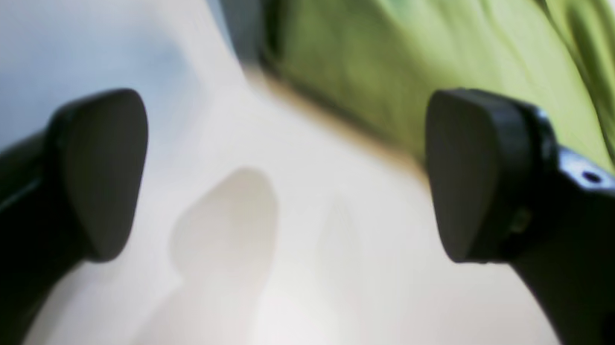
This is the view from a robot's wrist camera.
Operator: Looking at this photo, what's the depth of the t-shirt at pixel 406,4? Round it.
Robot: Roughly 0.14 m.
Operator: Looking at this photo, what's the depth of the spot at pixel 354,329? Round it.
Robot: Roughly 0.17 m.
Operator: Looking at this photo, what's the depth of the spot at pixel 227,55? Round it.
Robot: Roughly 0.14 m.
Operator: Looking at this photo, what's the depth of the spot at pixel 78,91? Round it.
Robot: Roughly 0.11 m.
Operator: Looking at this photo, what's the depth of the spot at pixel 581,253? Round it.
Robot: Roughly 0.06 m.
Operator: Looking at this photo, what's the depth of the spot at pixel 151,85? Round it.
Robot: Roughly 0.12 m.
